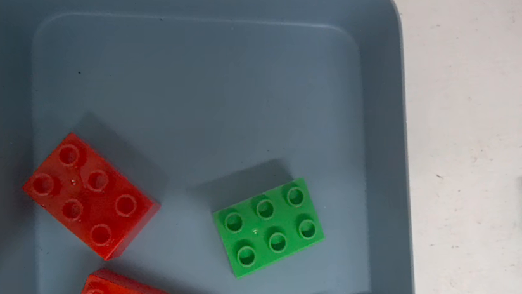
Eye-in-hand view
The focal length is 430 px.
required jaw opening for the green brick at (270, 226) = 3.1 centimeters
the green brick at (270, 226) measured length = 4.7 centimeters
